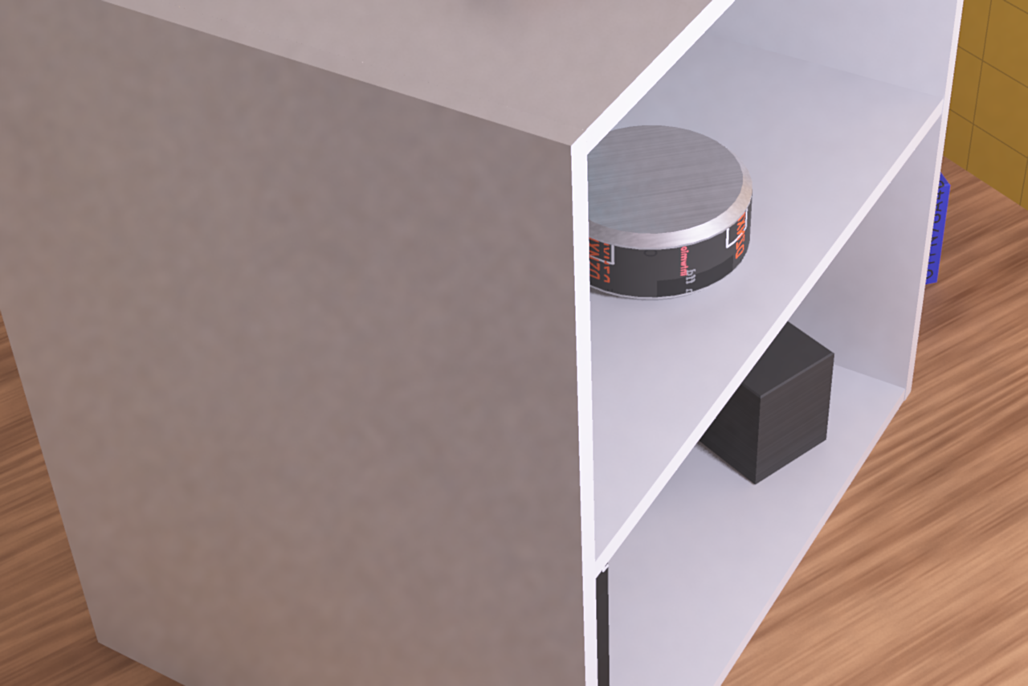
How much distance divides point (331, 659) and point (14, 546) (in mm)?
243

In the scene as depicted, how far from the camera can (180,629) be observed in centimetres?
83.8

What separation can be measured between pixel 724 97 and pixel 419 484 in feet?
0.980

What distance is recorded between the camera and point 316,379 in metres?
0.665

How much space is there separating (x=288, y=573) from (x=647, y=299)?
7.32 inches

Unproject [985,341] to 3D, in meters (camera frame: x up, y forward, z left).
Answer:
(0.001, 1.029, -0.264)

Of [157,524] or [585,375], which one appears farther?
[157,524]

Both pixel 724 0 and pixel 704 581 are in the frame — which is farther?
pixel 704 581

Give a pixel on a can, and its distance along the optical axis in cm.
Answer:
(665, 212), 75.3 cm

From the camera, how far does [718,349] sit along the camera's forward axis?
29.14 inches

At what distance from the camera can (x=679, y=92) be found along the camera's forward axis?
88.1 cm

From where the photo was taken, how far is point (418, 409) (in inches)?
25.29

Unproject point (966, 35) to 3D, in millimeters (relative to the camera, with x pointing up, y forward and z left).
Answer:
(233, 1396, -343)

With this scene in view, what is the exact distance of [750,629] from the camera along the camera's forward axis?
2.857ft

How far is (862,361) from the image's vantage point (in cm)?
99.5

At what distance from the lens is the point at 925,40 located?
85.5 cm

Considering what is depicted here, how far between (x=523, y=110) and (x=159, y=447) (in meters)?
0.278

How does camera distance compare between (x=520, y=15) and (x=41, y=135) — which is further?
(x=41, y=135)
